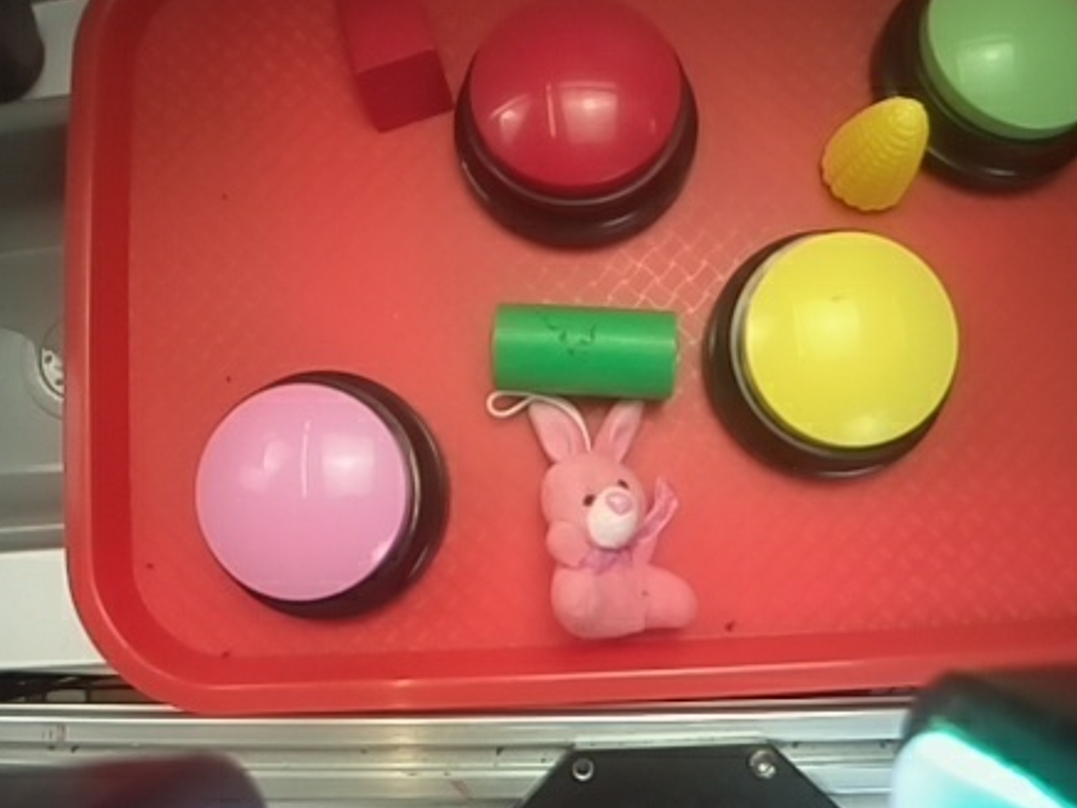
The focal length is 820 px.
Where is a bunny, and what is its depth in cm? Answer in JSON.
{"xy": [606, 530], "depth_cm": 26.6}
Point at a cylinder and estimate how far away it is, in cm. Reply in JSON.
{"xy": [586, 354], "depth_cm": 27.1}
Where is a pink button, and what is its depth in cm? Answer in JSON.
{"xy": [307, 492], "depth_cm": 26.1}
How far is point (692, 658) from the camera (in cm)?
28.1
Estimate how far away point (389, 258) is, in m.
0.296
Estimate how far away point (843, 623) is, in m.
0.294
